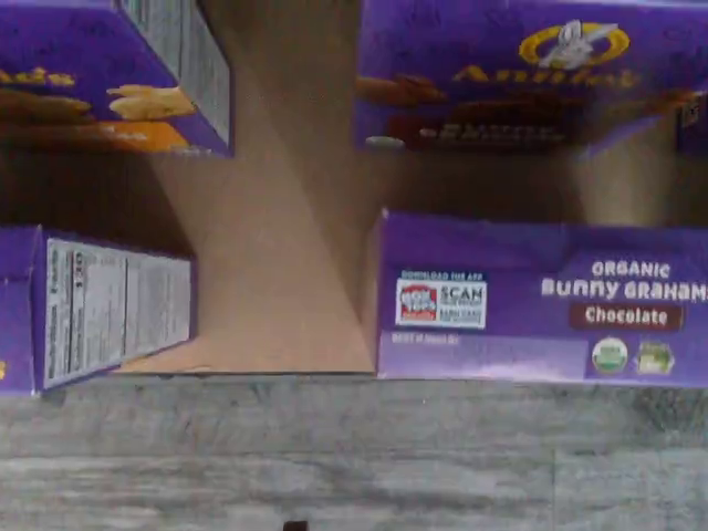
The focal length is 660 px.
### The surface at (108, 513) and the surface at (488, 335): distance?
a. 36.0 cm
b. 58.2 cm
a

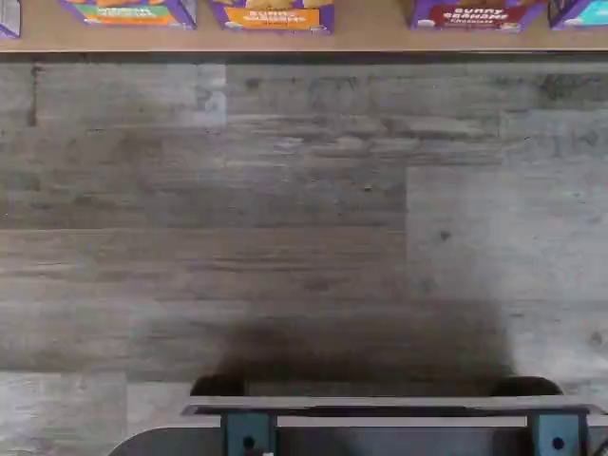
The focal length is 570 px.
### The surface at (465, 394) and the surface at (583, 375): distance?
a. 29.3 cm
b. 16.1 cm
b

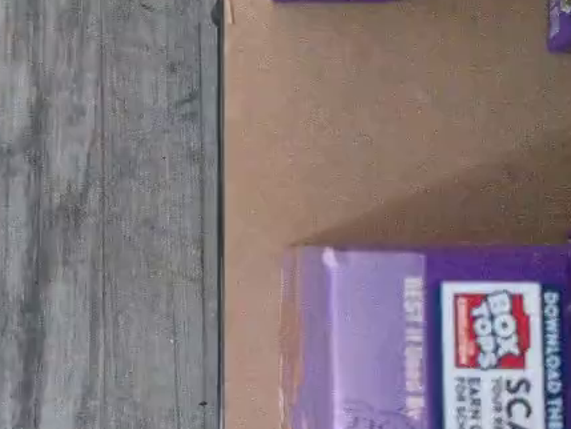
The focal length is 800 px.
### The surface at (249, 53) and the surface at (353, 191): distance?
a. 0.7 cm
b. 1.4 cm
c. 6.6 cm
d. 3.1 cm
c

